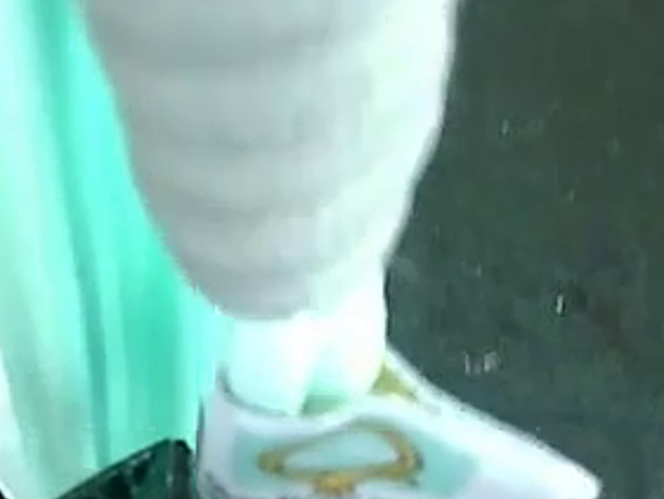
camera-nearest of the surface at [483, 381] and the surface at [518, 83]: the surface at [483, 381]
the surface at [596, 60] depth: 252mm
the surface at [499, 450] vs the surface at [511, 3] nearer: the surface at [499, 450]
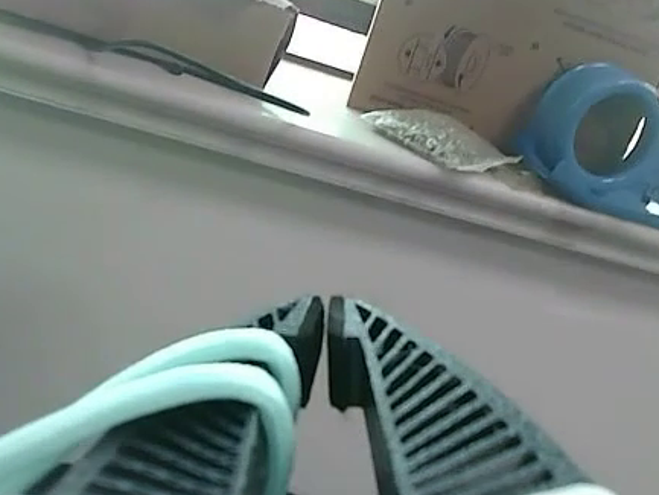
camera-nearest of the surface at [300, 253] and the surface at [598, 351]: the surface at [300, 253]
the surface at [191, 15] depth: 355mm
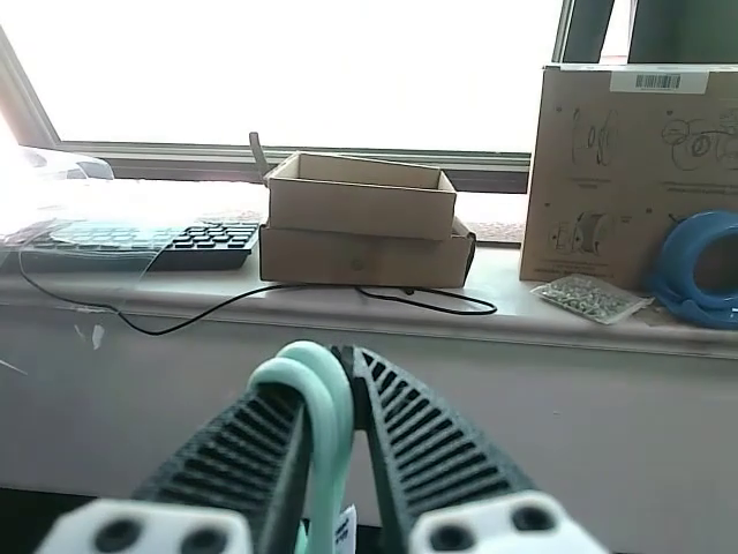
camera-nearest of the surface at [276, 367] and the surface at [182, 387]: the surface at [276, 367]
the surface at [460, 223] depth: 417mm
